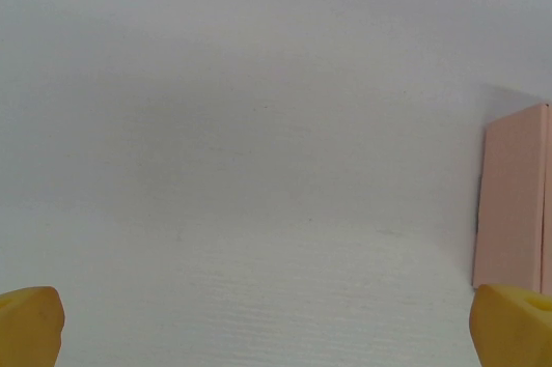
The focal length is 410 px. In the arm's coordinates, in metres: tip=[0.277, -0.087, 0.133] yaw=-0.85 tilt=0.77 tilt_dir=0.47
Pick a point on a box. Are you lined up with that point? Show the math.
Box: pixel (520, 256)
Where the gripper would land if lowered straight down: (204, 291)
Gap right in the picture ≈ 0.153 m
Gap up in the picture ≈ 0.017 m
Picture right, in the arm's axes = (cos(yaw), sin(yaw)) = (cos(-0.85), sin(-0.85)) = (0.660, -0.751)
Picture up, in the arm's axes = (-sin(yaw), cos(yaw)) = (0.751, 0.660)
Move = gap right · picture right + gap up · picture up = 0.153 · (0.660, -0.751) + 0.017 · (0.751, 0.660) = (0.114, -0.104) m
Target = tip + move = (0.277, -0.087) + (0.114, -0.104) = (0.391, -0.191) m
Length of the move = √(0.114² + (-0.104)²) = 0.154 m
Lined up (within 0.02 m)? 0.154 ≥ 0.02, so no
